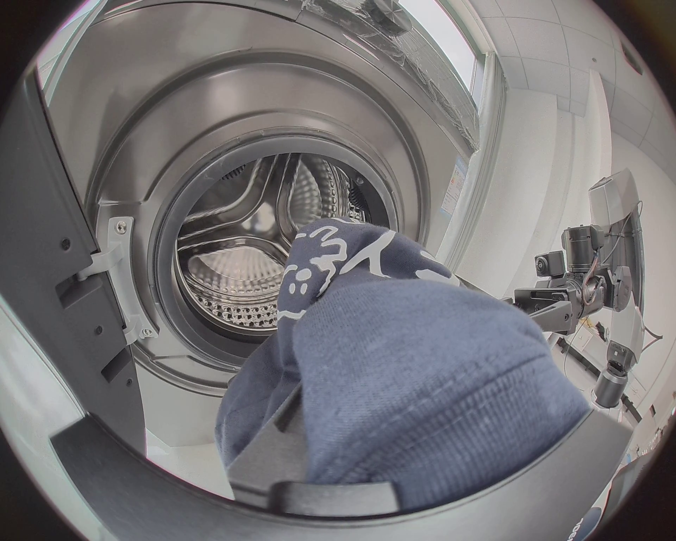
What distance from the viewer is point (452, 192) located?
29.2 cm

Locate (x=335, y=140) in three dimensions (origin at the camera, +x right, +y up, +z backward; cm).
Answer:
(-0.2, 12.5, -15.3)

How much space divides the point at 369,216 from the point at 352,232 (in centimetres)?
17.0

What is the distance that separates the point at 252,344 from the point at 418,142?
386mm

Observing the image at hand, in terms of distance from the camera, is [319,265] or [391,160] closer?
[319,265]

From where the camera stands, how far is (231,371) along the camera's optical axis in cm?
21.9

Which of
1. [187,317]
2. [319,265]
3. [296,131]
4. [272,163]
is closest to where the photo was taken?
[319,265]

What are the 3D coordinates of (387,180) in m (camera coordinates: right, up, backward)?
(0.063, 0.113, -0.211)

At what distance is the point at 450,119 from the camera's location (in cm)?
19.6

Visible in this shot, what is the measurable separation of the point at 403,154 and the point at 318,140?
0.119 m

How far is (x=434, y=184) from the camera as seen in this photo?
0.253m

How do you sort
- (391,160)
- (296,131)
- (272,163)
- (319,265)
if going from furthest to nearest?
(272,163) → (391,160) → (296,131) → (319,265)

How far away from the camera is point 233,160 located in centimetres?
11.8

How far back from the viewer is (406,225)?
27.4cm

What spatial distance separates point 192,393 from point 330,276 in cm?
28.5

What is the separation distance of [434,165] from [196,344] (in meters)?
0.403

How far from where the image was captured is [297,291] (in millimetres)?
106

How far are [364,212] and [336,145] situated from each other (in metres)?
0.130

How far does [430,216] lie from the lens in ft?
0.940

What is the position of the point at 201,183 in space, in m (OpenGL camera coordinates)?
(-0.105, 0.067, -0.113)

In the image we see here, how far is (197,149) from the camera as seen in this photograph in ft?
0.331

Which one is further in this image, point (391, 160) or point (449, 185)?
point (449, 185)

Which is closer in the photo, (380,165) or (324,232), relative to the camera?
(324,232)
